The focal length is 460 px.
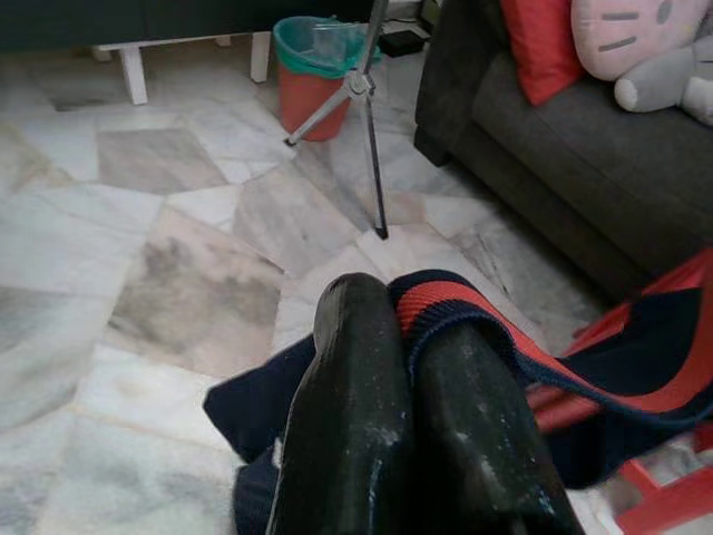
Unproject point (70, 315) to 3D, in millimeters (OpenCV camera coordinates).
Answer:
(-552, 96, 838)

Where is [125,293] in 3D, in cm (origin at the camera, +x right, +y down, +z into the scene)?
(-47.5, 5.7, 89.0)

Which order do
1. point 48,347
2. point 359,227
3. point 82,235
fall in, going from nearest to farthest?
point 48,347
point 82,235
point 359,227

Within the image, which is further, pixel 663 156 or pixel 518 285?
pixel 518 285

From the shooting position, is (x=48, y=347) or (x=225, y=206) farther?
(x=225, y=206)

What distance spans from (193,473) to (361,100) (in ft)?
2.665

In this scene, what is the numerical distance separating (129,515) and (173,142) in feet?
2.937

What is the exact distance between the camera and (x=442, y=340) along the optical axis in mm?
66

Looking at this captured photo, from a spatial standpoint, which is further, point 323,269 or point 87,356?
point 323,269

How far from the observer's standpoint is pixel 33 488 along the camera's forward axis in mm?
664

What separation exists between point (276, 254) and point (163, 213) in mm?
281

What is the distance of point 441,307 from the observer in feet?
0.232

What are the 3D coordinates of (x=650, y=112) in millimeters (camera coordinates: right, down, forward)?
(617, -329, 960)

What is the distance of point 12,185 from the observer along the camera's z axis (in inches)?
38.63

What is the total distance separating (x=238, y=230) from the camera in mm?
1058

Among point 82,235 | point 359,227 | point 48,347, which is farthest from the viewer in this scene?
point 359,227

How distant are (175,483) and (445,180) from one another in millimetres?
1061

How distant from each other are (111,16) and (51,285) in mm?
602

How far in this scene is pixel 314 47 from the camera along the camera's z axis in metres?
1.128

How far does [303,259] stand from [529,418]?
39.47 inches

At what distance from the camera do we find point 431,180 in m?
1.362

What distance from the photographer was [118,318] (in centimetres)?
85.7

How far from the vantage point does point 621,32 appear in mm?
888
